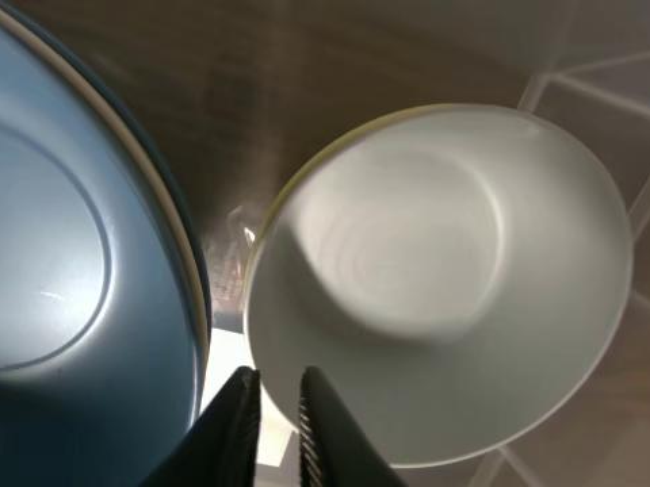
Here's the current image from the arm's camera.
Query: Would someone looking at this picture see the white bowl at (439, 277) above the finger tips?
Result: yes
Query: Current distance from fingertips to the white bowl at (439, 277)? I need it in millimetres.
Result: 111 millimetres
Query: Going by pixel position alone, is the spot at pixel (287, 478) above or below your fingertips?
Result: below
